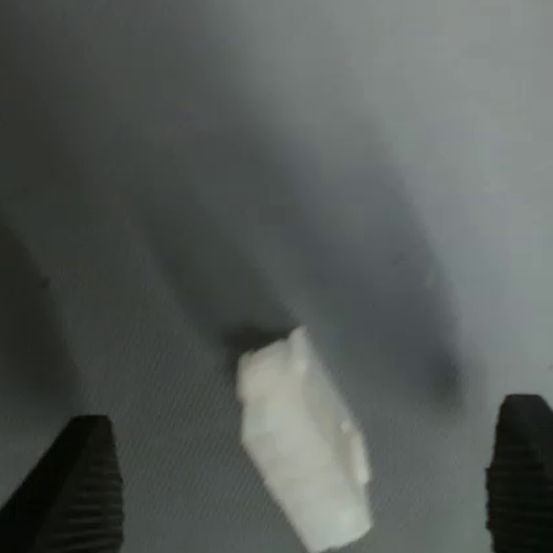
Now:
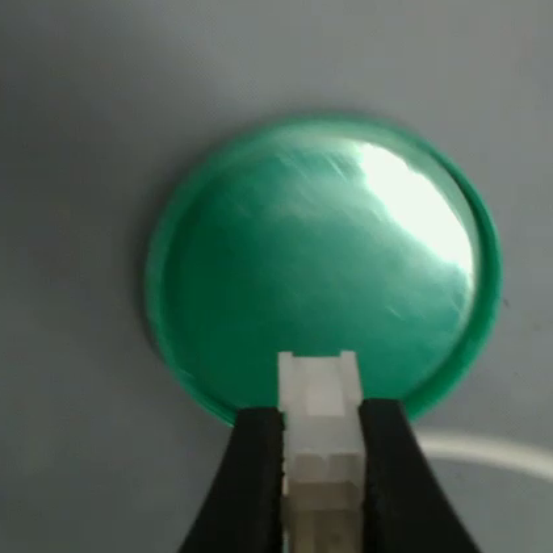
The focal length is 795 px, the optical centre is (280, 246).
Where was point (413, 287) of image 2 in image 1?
out of view
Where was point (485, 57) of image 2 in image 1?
out of view
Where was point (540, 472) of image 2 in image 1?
out of view
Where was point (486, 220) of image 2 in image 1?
out of view
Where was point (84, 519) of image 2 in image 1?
out of view
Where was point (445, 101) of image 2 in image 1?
out of view
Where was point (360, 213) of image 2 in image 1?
out of view
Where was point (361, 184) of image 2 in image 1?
out of view
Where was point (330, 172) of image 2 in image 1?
out of view
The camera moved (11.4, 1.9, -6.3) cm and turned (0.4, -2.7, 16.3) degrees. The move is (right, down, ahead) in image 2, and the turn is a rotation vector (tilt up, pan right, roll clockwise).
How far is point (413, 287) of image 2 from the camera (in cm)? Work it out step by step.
In image 1: out of view, so can't triangulate
Depth by eye ~ 19.8 cm
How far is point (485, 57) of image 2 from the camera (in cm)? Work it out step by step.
In image 1: out of view, so can't triangulate
Depth by eye ~ 18.7 cm
